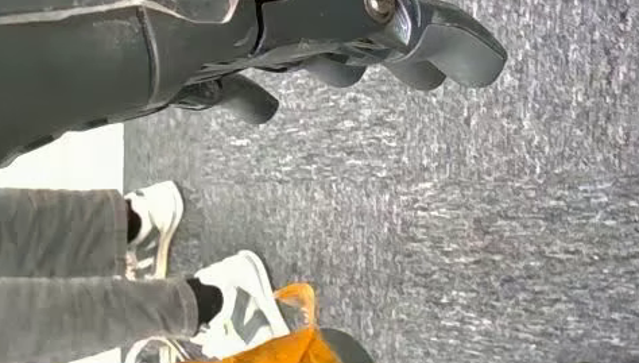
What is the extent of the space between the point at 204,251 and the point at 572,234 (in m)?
0.75

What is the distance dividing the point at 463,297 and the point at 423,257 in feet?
0.26

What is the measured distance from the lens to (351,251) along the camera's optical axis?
2.853 feet

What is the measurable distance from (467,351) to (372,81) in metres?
0.40

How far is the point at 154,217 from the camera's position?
1.27m

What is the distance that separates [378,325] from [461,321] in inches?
5.73

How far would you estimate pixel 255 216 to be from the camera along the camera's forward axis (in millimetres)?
1049

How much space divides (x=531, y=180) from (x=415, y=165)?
17.1cm

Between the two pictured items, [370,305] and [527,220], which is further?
[370,305]

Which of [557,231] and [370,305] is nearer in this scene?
[557,231]

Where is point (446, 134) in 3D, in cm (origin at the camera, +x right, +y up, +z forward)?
(16.4, 6.0, 75.2)

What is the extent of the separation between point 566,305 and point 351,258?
337 mm

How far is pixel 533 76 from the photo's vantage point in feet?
2.20

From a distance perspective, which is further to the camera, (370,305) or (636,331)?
(370,305)

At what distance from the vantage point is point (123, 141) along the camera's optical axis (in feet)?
4.82

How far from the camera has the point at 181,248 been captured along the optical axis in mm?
1238

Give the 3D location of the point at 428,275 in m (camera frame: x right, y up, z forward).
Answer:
(0.145, -0.126, 0.762)

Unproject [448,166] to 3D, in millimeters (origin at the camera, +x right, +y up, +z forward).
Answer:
(166, 18, 748)

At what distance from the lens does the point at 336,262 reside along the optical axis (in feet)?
2.92

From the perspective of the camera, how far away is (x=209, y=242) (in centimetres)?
115.6

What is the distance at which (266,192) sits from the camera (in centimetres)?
102.6
